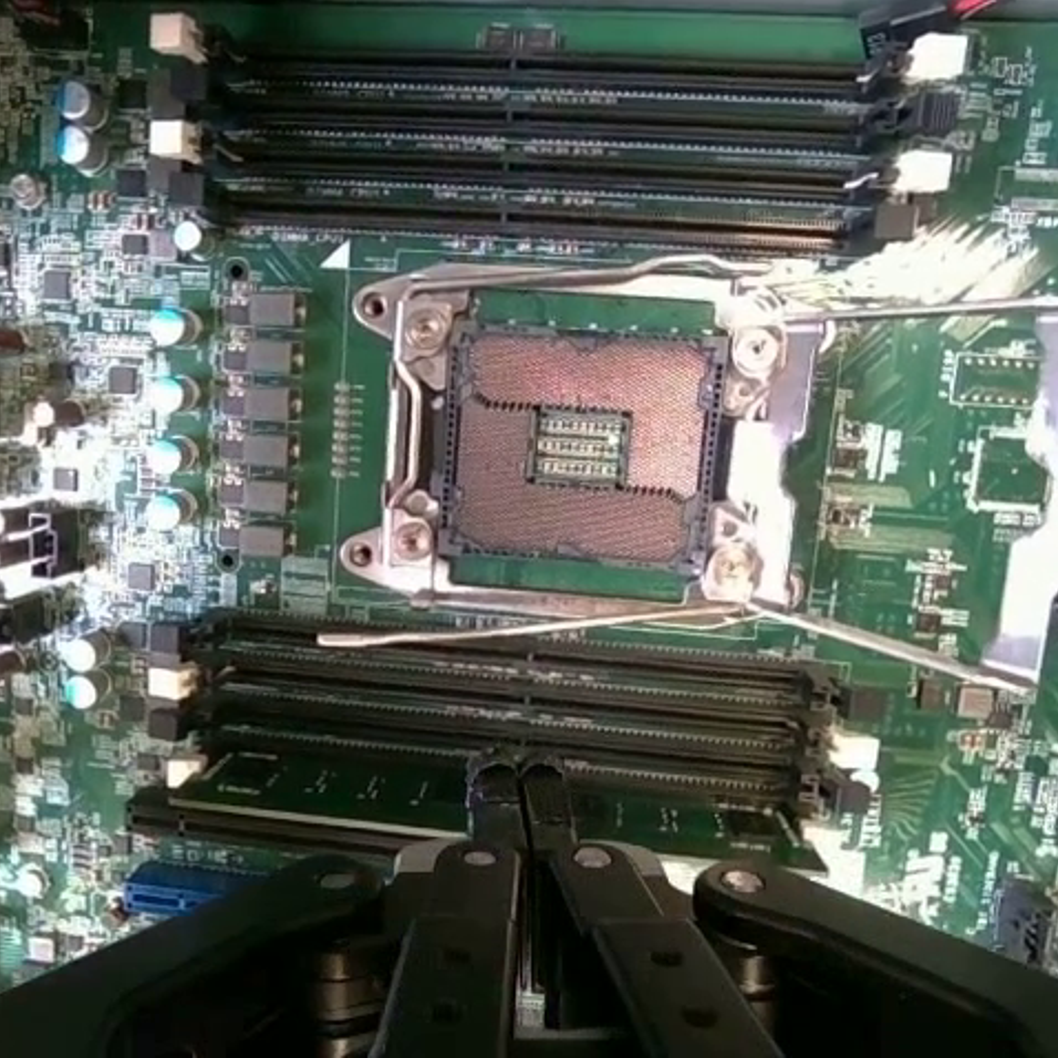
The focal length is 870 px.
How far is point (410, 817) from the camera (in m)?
0.181
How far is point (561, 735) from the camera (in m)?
0.198
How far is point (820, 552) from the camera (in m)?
0.190
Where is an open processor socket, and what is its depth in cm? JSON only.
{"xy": [576, 448], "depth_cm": 19.2}
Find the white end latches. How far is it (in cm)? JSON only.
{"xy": [848, 764], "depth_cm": 17.8}
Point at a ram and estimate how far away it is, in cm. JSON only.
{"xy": [304, 773], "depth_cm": 19.6}
